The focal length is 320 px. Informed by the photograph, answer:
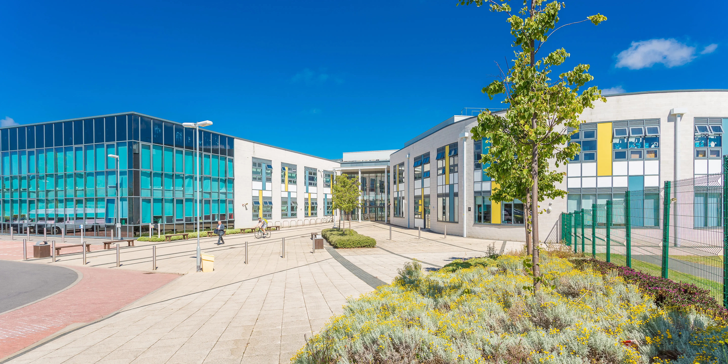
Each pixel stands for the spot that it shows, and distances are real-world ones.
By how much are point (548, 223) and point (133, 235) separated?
3045 centimetres

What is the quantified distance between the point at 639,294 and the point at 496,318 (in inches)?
121

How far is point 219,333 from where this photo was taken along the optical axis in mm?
6090

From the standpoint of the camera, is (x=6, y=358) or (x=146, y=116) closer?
(x=6, y=358)

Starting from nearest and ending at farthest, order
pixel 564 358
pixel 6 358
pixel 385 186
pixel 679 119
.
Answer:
pixel 564 358 → pixel 6 358 → pixel 679 119 → pixel 385 186

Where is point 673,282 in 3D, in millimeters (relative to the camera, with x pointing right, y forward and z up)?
(6024, 6254, -1946)

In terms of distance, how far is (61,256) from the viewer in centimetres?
1650

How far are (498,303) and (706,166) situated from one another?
21.5 meters

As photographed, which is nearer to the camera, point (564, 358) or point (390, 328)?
point (564, 358)

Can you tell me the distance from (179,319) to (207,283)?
4234 millimetres

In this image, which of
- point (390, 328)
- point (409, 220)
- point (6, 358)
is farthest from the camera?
point (409, 220)

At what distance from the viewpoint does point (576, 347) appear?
3605mm

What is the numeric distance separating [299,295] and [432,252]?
34.0 feet

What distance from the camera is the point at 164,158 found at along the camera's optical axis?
27297 mm

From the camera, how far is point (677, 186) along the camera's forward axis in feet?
20.1

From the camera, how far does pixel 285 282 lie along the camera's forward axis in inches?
420

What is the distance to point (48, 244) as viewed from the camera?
16.6 meters

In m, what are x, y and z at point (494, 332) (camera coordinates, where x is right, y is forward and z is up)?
(1.77, 4.36, -2.05)

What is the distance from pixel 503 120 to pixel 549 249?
1107 centimetres

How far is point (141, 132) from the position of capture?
84.3 feet

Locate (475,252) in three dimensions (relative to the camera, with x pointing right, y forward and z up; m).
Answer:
(6.07, 17.45, -3.81)

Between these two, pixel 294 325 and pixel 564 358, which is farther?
pixel 294 325

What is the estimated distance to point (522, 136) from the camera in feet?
20.9
